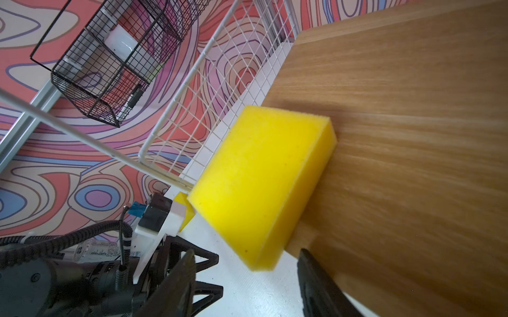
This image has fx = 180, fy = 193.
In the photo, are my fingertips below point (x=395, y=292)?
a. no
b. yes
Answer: a. no
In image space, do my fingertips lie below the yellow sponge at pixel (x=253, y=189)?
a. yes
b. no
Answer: a. yes
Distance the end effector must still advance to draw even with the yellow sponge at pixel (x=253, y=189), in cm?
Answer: 2.3 centimeters
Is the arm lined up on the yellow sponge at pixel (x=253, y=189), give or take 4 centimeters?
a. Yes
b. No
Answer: a. Yes
